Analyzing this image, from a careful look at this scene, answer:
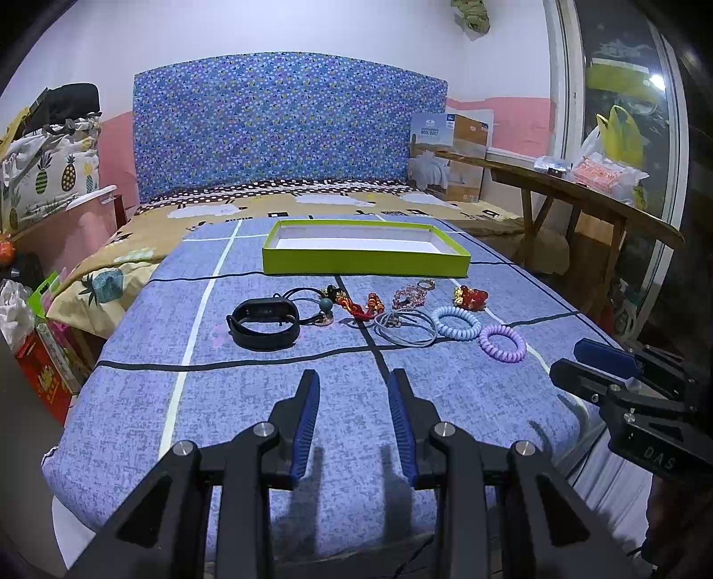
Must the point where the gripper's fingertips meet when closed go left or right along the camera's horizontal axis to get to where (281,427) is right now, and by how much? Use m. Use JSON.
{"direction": "left", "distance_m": 0.023}

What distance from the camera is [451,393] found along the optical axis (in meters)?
0.183

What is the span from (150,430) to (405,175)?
6.060ft

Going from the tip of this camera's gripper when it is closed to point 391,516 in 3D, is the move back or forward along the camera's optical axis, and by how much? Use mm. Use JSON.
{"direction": "back", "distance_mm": 21}

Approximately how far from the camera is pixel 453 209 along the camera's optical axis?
1.172 m

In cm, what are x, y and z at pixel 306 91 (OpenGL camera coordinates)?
(-25.8, 119.9, -117.1)

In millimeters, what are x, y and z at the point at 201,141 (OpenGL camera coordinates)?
(-818, 895, -1125)

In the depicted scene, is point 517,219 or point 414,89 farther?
point 414,89

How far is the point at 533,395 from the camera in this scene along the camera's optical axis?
0.180 metres

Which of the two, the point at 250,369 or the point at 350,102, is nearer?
the point at 250,369

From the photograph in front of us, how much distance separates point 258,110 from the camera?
1.146 m

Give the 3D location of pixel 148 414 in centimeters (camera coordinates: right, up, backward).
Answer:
(-14.1, -7.5, -14.0)

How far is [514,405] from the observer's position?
0.173 meters

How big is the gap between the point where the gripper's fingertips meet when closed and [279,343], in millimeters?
105

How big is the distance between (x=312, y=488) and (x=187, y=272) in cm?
32.2

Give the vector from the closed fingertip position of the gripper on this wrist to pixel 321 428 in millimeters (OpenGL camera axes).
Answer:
(-19, -40, -26)

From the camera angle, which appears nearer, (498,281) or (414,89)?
(498,281)

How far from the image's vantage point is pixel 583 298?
3.193 feet

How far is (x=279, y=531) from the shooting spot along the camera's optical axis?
9.8 cm

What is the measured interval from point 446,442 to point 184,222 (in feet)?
3.240

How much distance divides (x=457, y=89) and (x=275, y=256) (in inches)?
79.45

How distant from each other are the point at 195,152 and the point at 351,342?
1521mm

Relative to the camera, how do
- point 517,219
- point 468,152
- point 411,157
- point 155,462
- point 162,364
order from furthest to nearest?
point 411,157 > point 468,152 > point 517,219 > point 162,364 > point 155,462

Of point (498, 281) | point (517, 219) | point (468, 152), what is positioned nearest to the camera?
point (498, 281)

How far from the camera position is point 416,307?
0.950ft

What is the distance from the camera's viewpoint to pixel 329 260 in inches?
12.98

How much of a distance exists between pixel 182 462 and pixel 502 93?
1974 mm
